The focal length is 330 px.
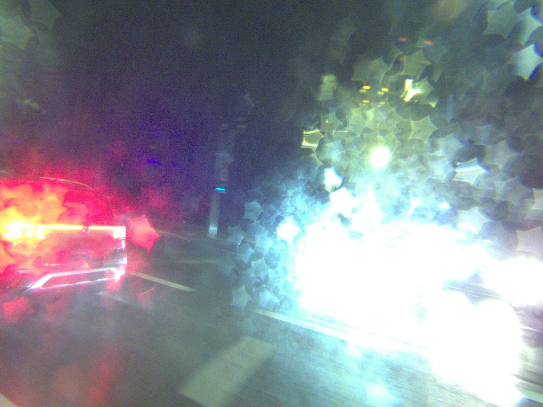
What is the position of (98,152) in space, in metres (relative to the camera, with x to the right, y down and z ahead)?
(-13.14, -3.74, 24.84)

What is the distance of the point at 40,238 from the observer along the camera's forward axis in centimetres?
314

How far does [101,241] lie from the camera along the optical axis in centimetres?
377

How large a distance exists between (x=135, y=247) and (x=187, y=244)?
27.3 ft

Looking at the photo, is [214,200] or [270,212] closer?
[214,200]

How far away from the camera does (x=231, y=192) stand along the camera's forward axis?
62481mm

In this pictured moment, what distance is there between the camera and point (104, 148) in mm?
25174

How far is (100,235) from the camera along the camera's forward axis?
3746 mm

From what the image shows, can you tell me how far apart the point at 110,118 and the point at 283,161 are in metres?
56.1

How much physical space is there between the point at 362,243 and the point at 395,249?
4.02 metres

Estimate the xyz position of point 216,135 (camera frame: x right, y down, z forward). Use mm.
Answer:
(-2972, -3474, 17859)

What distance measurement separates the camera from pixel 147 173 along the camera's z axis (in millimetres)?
70010

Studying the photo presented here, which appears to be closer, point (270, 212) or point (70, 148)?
point (70, 148)

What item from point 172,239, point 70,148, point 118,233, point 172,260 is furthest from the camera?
point 70,148

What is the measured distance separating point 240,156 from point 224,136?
63011 mm

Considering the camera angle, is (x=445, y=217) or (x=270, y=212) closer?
(x=270, y=212)

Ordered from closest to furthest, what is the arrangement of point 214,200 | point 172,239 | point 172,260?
point 172,260, point 172,239, point 214,200

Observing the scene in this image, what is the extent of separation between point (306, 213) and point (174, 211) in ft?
85.7

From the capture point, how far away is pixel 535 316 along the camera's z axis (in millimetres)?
8776

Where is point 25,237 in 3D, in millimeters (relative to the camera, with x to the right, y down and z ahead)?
(-2352, 317, 3067)

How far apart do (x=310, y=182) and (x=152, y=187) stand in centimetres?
3313

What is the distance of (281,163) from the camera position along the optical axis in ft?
262

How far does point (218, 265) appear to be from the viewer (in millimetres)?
8912
